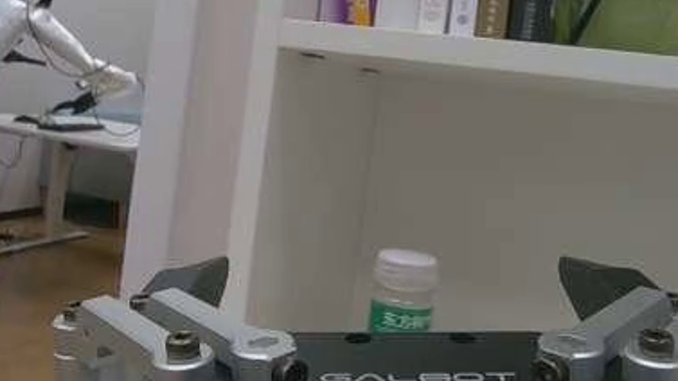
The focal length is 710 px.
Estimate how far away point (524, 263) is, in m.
0.62
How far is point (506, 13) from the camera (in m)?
0.45
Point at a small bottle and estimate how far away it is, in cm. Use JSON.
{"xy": [405, 274], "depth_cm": 43.8}
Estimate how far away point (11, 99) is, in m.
4.05
